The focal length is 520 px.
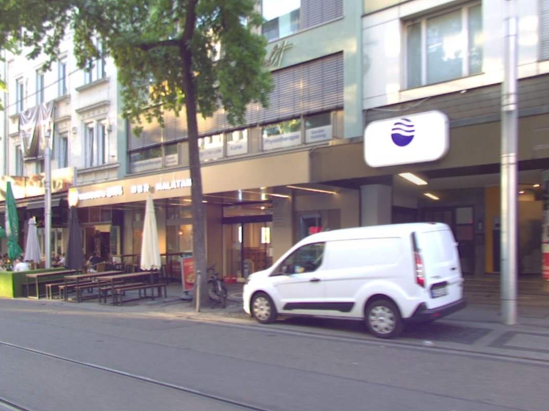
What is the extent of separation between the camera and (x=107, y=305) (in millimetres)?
13900

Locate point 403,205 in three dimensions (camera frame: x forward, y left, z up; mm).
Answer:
(15714, -3880, -13)

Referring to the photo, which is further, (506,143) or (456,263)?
(506,143)

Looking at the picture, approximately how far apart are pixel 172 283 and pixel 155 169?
461 cm

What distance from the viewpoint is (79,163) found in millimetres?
24073

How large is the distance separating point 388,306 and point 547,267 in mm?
5690

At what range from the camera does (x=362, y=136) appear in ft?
41.0

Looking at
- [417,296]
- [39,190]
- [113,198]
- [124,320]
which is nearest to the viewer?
[417,296]

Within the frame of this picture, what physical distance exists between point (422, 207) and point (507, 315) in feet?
22.7

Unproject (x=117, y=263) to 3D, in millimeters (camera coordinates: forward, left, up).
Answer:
(21029, 6514, -2358)

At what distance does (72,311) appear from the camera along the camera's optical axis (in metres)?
12.8

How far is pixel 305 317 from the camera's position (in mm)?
9349

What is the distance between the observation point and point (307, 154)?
42.1 ft

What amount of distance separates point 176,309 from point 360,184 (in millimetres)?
6058

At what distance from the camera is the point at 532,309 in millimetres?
10475

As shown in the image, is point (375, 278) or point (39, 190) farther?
point (39, 190)

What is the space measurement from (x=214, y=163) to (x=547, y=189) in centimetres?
1048

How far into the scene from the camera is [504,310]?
10542 mm

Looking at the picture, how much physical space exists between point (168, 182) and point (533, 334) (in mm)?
11287

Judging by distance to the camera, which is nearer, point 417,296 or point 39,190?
point 417,296

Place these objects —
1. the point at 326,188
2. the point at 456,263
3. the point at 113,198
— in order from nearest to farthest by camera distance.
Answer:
1. the point at 456,263
2. the point at 326,188
3. the point at 113,198

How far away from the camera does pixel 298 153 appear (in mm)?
13041

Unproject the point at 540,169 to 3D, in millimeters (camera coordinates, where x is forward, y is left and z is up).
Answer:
(12330, -6225, 793)
